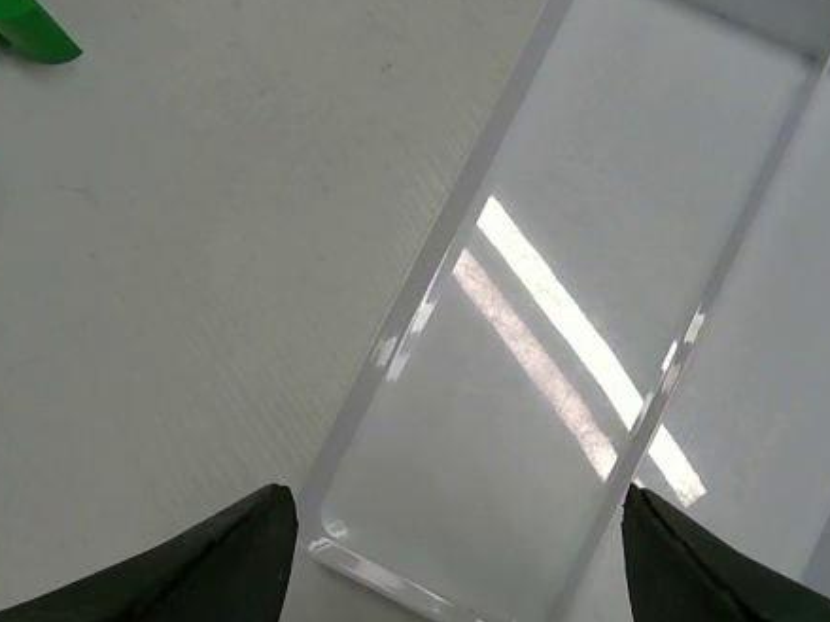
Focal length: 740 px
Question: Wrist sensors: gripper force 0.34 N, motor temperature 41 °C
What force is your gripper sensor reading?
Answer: The gripper force reading is 0.34 N.

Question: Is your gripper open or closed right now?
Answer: It's open.

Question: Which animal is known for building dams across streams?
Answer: The beaver.

Question: What's the forward offset of the white tray located at <450, 592> from the fingertips along the tool axis (centimetres)?
Answer: Roughly 4.9 centimetres

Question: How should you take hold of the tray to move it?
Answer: Grip it by a raised edge and keep it level.

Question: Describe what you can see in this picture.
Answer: A glossy, light-coloured tray with a divider and bright light reflections sits on a pale surface, with part of a green object in the top-left corner and two dark gripper fingers at the bottom.

